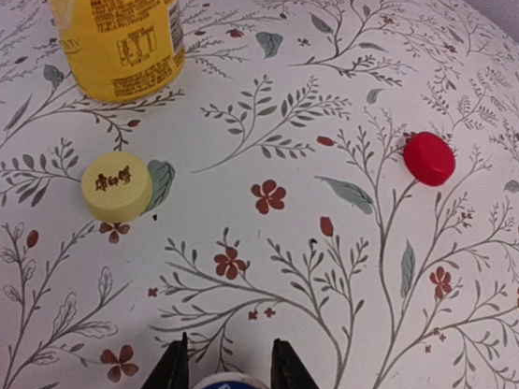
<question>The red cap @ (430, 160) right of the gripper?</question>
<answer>Yes.</answer>
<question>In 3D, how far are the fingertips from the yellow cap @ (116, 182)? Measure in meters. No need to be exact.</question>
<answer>~0.08 meters.</answer>
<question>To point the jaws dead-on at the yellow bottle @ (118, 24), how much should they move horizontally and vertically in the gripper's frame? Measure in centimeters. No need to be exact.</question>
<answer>Left by 5 centimeters; up by 10 centimeters.</answer>
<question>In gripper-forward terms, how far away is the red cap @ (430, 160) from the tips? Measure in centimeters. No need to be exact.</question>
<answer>~8 centimeters.</answer>
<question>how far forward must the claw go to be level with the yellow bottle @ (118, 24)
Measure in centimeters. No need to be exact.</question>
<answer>~7 centimeters.</answer>
